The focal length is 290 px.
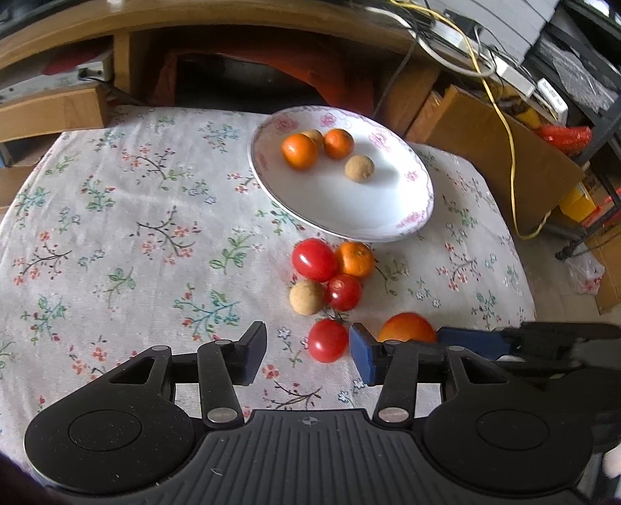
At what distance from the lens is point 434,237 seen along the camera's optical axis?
0.286 metres

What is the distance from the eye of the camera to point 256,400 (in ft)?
0.573

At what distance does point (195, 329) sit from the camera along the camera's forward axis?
0.186 metres

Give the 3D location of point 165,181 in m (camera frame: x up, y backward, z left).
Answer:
(0.075, -0.239, 0.134)

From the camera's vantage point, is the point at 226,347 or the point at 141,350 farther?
the point at 141,350

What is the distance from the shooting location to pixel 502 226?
320 millimetres

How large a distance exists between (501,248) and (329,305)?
0.801ft

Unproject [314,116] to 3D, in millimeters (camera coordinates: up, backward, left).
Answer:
(166, -301, -6)

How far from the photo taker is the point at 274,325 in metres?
0.205

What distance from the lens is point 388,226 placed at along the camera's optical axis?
0.850 ft

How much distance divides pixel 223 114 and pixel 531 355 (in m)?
0.383

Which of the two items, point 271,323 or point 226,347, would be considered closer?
point 226,347

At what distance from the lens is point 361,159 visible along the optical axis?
0.270m

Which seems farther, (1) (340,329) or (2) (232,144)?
(2) (232,144)

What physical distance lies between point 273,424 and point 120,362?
158 mm

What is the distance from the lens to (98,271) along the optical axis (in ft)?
0.588

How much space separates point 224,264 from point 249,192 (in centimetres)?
8.0

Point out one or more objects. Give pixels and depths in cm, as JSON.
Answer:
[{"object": "tablecloth", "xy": [117, 233], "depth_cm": 20.0}]
